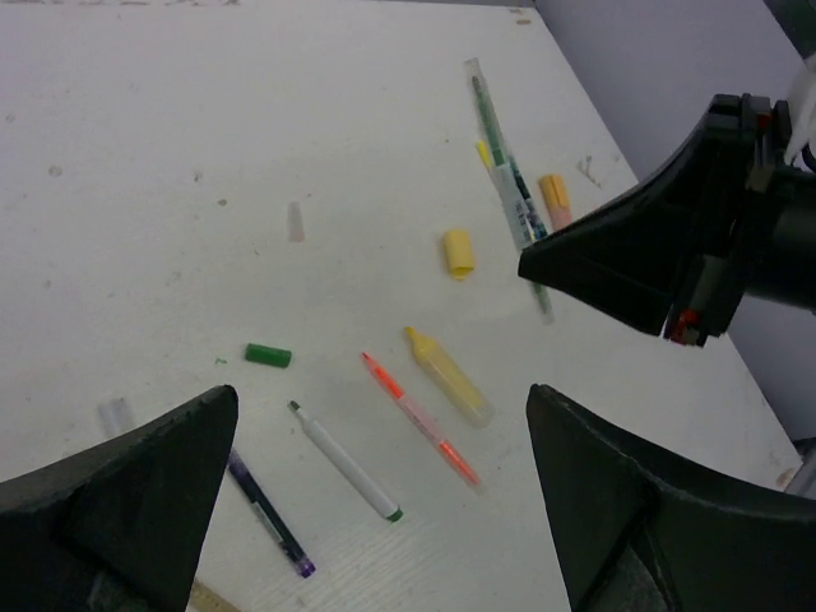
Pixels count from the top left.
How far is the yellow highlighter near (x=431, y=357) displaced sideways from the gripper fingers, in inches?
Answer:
0.9 in to the right.
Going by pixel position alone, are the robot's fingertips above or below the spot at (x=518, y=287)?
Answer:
Below.
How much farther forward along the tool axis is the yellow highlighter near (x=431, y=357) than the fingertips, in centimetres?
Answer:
About 16.2 cm.
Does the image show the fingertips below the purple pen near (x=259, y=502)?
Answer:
Nope.
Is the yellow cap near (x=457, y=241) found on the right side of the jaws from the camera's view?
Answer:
Yep.
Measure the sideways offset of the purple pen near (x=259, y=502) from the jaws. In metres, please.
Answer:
0.090 m to the left.
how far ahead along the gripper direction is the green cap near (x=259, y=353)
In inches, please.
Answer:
About 5.0 in.
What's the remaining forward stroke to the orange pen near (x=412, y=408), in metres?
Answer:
About 0.121 m.
